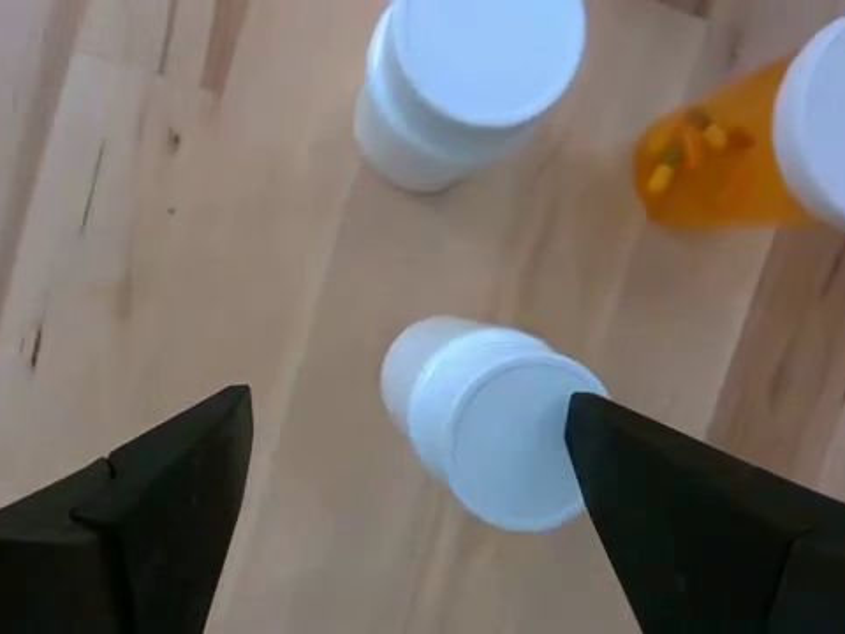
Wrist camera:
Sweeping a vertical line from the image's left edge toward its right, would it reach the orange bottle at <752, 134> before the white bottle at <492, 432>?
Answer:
No.
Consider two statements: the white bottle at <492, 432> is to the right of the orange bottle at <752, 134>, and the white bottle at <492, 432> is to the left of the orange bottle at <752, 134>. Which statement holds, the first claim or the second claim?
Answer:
The second claim.
